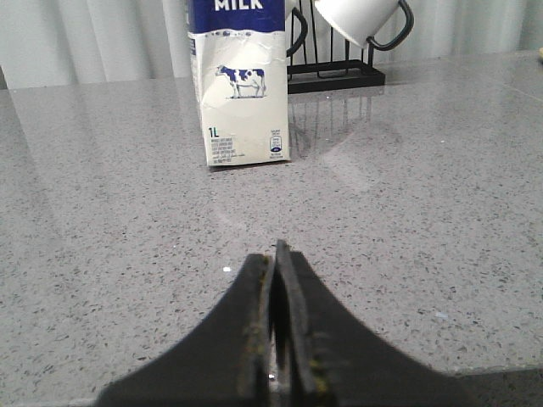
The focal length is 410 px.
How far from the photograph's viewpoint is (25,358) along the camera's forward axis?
191mm

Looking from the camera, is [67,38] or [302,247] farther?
[67,38]

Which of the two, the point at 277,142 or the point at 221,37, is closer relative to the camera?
the point at 221,37

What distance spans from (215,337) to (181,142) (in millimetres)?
381

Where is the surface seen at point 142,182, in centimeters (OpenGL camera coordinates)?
(-11.0, 0.2, -35.3)

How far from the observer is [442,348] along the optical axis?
0.180 meters

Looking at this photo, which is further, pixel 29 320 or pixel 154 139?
pixel 154 139

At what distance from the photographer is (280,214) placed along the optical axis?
289mm

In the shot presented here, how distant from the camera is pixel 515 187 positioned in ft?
0.987

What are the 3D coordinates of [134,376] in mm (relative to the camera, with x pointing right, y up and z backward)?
(-20, -28, -61)

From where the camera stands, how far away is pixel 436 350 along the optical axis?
179mm

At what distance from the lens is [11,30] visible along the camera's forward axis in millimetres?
691

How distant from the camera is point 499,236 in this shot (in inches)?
9.83

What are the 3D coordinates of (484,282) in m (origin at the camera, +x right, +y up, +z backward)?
(0.108, -0.050, -0.215)

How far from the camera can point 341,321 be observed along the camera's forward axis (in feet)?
0.261

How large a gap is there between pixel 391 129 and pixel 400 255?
220 millimetres

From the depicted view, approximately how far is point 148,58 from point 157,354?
2.138ft

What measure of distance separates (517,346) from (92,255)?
0.233 metres

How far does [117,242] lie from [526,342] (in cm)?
23.2

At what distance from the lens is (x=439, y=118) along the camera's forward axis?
449 mm

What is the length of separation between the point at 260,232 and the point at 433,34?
2.064 ft

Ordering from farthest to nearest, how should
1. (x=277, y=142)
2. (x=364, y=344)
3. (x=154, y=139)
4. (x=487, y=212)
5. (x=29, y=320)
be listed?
1. (x=154, y=139)
2. (x=277, y=142)
3. (x=487, y=212)
4. (x=29, y=320)
5. (x=364, y=344)

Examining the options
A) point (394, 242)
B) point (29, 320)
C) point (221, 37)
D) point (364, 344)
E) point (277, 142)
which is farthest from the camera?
point (277, 142)
